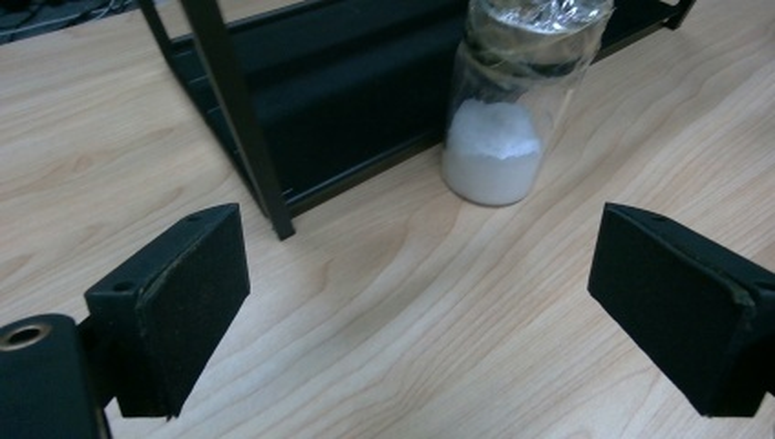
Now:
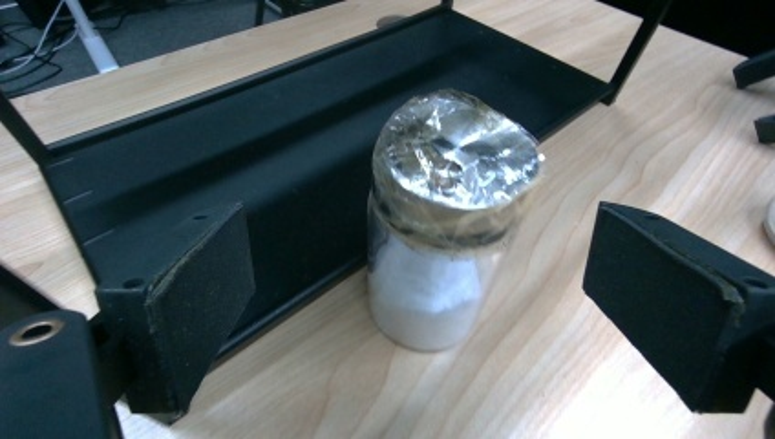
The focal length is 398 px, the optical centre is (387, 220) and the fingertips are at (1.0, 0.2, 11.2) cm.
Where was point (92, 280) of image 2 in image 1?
[215, 140]
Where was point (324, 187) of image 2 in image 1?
[402, 82]
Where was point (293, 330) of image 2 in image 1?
[377, 185]
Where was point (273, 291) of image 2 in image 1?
[363, 150]
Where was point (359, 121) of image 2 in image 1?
[431, 32]
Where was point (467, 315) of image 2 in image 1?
[529, 167]
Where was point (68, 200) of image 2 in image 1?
[192, 80]
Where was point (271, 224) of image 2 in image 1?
[357, 104]
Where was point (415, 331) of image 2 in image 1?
[482, 182]
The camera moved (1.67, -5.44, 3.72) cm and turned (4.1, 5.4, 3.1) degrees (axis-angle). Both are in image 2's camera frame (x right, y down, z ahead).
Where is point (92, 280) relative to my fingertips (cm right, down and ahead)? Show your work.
Same point in image 1: (215, 140)
Lens distortion: small
With the camera's turn undone = (215, 140) rotated by (-4.1, -5.4, -3.1) degrees = (167, 177)
Shift in y = 177 - 280 = -103 px
Pixels from centre = 177 - 220 = -43 px
Depth = (focal length * move down - pixels from centre * move ahead) / shift = (398 * (-5.44) - (-43) * 3.72) / (-103) = (-2165.12 - (-159.96)) / (-103) = -2005.16 / (-103) = 19.5 cm
Right of the camera ≈ -14.6 cm
Down from the camera ≈ 3.0 cm
Offset = (right, down, depth) - fingertips = (-14.6, 3.0, 19.5) - (1.0, 0.2, 11.2) = (-15.6, 2.8, 8.3) cm
Between the fingers? no
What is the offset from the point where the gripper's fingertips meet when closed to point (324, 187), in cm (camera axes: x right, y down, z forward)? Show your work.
Same point in image 1: (402, 82)
Lens distortion: small
With the camera's turn undone = (402, 82) rotated by (-4.1, -5.4, -3.1) degrees = (358, 113)
Shift in y = 113 - 187 = -74 px
Pixels from centre = 113 - 220 = -107 px
Depth = (focal length * move down - pixels from centre * move ahead) / shift = (398 * (-5.44) - (-107) * 3.72) / (-74) = (-2165.12 - (-398.04)) / (-74) = -1767.08 / (-74) = 23.9 cm
Right of the camera = (x - centre x) * depth / focal length = (324 - 387) * 23.9 / 398 = -3.8 cm
Down from the camera = (y - centre y) * depth / focal length = (187 - 220) * 23.9 / 398 = -2.0 cm
Offset = (right, down, depth) - fingertips = (-3.8, -2.0, 23.9) - (1.0, 0.2, 11.2) = (-4.8, -2.2, 12.7) cm
Between the fingers? no
